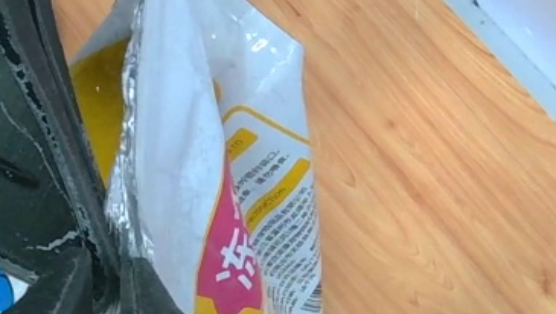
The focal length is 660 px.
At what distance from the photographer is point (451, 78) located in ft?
1.684

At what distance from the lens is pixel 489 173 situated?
1.648ft

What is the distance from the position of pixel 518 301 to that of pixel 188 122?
1.196 ft

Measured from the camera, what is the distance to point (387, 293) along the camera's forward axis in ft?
1.512

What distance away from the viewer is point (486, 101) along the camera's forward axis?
0.516 m

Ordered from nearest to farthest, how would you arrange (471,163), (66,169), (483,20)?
(66,169) < (471,163) < (483,20)

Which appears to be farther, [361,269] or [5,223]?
[361,269]

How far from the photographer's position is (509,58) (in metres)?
0.545

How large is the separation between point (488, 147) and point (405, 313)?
13.5 centimetres

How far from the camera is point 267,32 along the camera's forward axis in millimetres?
232

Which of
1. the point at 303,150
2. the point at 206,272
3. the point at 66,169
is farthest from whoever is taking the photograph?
the point at 303,150

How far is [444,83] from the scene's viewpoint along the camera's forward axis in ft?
1.676

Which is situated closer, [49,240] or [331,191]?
[49,240]

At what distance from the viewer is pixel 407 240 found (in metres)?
0.474

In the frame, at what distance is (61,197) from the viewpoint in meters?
0.137

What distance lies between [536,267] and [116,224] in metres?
0.404

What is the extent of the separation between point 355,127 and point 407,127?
38 millimetres

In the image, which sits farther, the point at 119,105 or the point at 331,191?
the point at 331,191

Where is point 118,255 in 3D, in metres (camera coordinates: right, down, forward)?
(-0.037, 0.023, 0.150)

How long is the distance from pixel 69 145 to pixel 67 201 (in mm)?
13

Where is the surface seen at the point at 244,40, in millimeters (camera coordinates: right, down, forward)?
(-12, -40, 229)

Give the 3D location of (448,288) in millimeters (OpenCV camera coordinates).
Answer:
(112, 90, 473)

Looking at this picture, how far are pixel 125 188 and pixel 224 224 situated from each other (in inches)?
1.72
